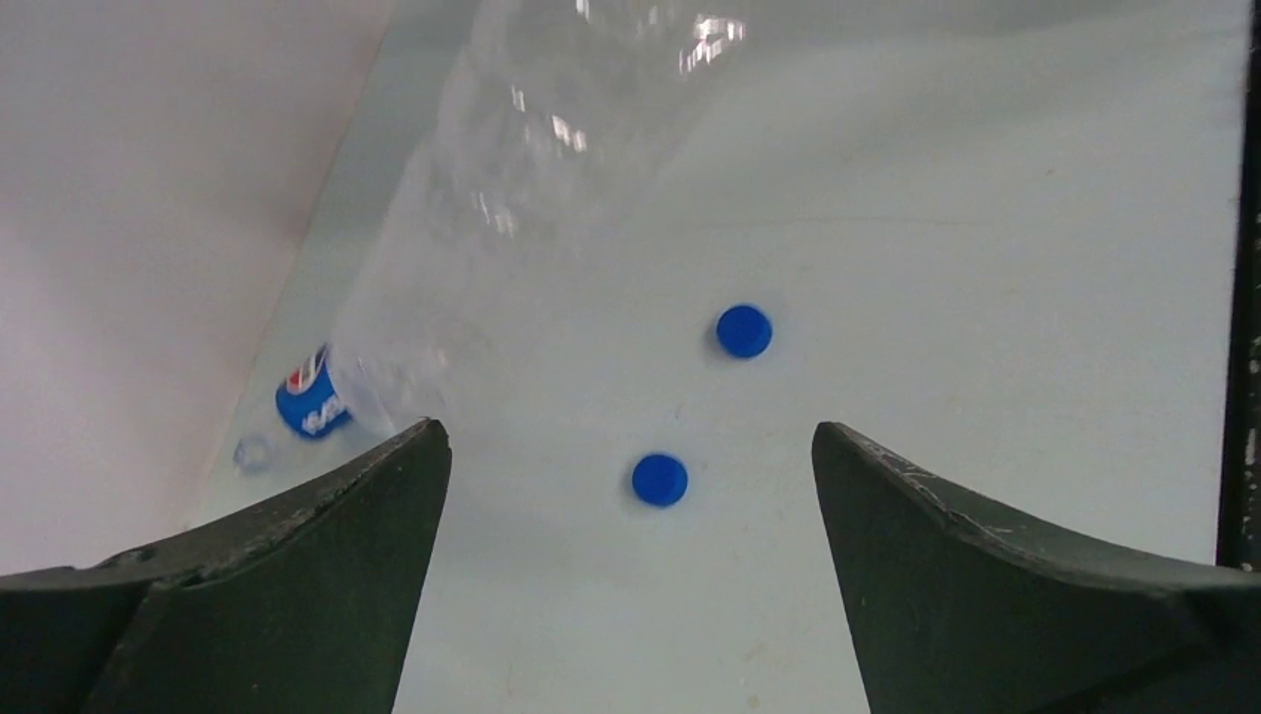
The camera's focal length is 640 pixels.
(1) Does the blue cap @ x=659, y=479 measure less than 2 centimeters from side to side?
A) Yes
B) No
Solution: B) No
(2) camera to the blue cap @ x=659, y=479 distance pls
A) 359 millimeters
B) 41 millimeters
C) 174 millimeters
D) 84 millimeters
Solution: A) 359 millimeters
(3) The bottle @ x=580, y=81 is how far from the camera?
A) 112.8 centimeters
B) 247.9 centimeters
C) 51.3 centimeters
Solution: C) 51.3 centimeters
